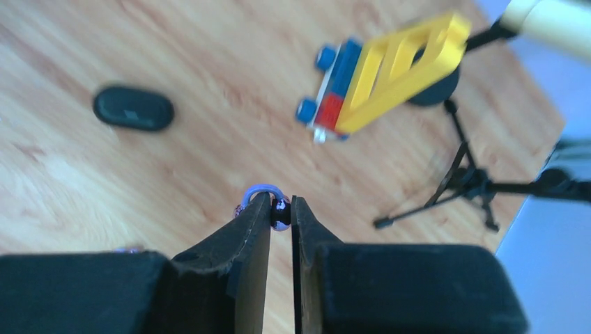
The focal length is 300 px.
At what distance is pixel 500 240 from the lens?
435 mm

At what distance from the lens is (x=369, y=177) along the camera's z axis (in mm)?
362

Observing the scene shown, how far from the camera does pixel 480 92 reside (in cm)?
42.1

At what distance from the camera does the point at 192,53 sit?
299 millimetres

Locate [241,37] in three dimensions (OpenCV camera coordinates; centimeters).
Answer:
(-5.4, -13.5, 31.5)

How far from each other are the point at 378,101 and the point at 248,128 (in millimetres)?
140

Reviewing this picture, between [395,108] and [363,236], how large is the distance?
164 mm

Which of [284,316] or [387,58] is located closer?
[387,58]

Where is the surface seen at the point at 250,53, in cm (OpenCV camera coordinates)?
(-4.5, -11.9, 31.8)

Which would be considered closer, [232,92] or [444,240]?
[232,92]

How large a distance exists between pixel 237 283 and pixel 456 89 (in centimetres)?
43.6

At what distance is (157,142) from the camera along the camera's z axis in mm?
287

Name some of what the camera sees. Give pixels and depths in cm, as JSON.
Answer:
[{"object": "tripod", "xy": [460, 181], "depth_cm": 33.9}, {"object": "yellow-and-blue toy", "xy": [380, 80], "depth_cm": 24.3}, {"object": "small earbud", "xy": [280, 213], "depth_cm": 13.8}, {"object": "shut black case", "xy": [134, 108], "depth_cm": 25.9}]

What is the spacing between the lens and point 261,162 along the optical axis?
320mm

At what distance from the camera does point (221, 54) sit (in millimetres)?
308

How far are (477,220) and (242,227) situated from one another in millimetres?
428

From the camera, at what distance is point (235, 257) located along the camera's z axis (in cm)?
7.2

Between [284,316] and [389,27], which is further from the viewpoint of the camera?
[389,27]
